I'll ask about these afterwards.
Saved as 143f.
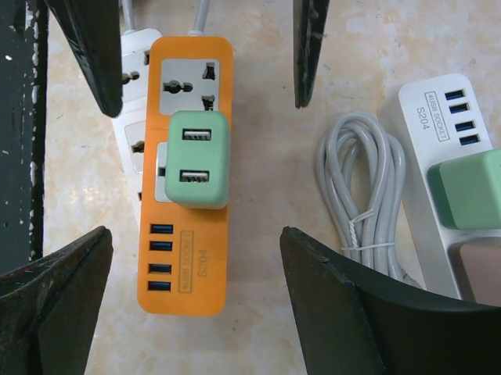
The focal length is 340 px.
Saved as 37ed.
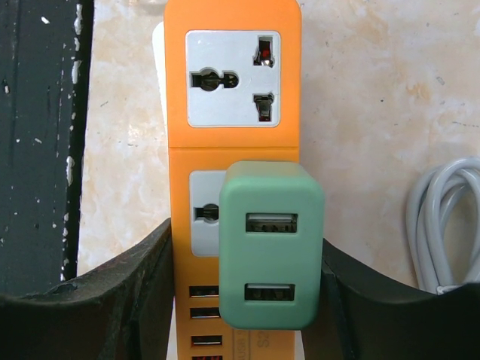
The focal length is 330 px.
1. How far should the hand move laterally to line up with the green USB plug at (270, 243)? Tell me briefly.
Something like 1.0 centimeters right.
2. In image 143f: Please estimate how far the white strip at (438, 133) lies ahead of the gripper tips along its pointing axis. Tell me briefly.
Something like 8.6 centimeters.
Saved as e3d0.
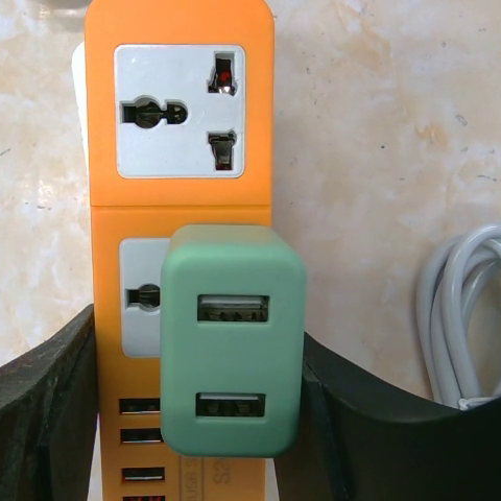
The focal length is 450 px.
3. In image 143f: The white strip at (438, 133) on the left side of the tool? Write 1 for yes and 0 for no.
0
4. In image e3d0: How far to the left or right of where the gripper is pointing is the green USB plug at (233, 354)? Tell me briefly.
Close to 1.0 centimeters right.
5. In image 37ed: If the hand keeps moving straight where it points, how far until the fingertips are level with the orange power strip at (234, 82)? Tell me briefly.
Roughly 2.1 centimeters ahead of the tips.
